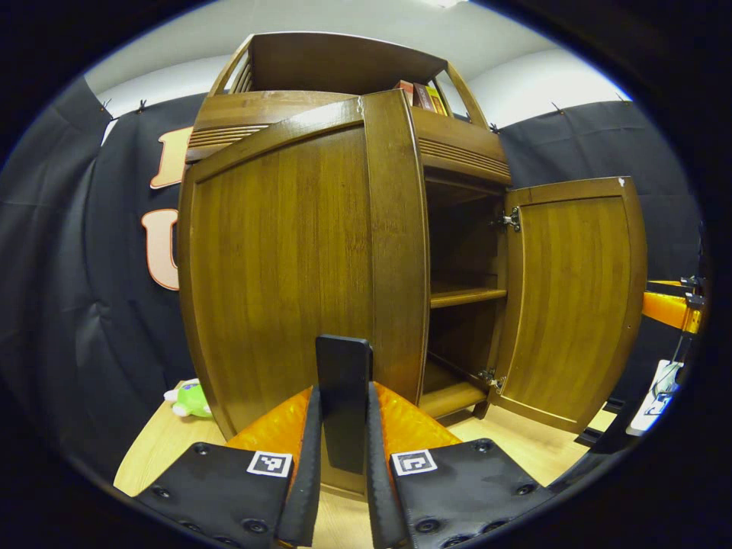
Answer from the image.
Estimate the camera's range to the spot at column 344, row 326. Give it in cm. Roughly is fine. 16 centimeters
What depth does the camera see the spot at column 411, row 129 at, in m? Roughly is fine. 0.14 meters
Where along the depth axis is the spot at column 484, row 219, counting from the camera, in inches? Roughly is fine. 19 inches
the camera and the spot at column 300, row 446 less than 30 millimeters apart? nope
